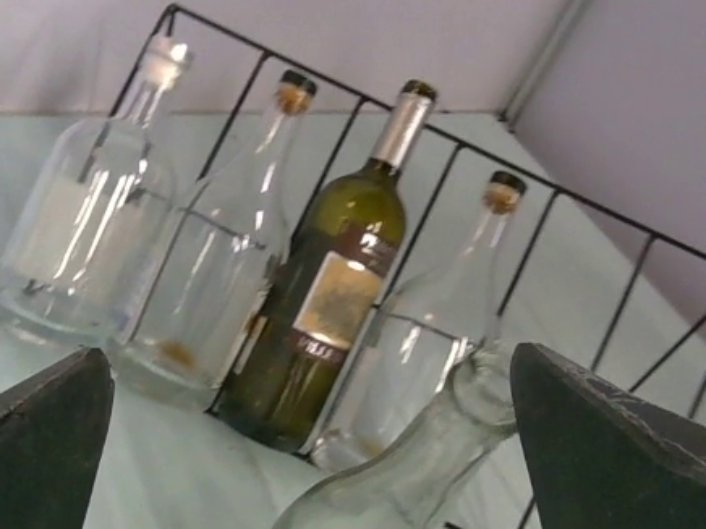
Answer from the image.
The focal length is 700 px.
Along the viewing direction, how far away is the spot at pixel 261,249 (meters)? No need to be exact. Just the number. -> 0.50
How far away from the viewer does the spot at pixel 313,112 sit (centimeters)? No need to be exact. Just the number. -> 94
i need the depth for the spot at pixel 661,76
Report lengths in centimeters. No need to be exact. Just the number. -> 94
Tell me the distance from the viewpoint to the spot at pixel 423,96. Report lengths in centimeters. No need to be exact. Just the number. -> 52
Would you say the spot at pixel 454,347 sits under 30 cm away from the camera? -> no
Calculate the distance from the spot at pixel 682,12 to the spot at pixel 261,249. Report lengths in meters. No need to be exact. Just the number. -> 0.70
